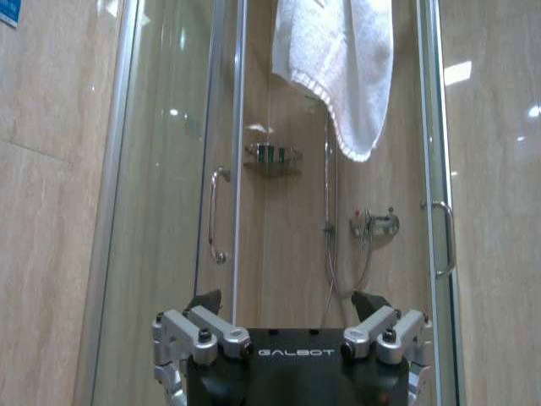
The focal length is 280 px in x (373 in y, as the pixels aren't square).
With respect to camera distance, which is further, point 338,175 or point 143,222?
point 338,175

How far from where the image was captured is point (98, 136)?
29.95 inches

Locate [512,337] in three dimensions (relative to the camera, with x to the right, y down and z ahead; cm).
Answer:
(77.9, 31.7, 89.9)

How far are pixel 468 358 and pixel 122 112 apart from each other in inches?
49.74

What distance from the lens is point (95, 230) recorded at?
736 millimetres

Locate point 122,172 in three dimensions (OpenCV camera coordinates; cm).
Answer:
(-42.2, -7.4, 76.6)

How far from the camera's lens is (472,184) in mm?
1024

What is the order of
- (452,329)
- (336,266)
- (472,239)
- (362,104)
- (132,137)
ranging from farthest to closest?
(336,266), (472,239), (132,137), (452,329), (362,104)

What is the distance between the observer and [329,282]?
120.8 centimetres

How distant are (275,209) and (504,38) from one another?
1063 mm

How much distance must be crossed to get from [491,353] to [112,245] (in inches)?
47.48

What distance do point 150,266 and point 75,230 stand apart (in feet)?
0.678

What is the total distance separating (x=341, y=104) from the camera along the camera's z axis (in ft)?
1.656

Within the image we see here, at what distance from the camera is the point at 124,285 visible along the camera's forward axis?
2.352 feet

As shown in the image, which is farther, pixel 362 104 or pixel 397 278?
pixel 397 278

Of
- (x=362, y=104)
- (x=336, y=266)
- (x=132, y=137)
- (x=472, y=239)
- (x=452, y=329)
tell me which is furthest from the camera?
(x=336, y=266)

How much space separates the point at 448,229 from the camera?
72.0 cm

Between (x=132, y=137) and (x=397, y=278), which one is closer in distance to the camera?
(x=132, y=137)

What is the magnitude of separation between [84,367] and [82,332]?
0.207 ft

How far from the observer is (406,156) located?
1151 mm

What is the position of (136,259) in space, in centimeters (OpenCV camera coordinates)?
(-36.4, 10.1, 72.8)

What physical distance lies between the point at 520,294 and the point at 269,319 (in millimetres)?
950

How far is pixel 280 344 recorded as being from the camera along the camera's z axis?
5.22 inches
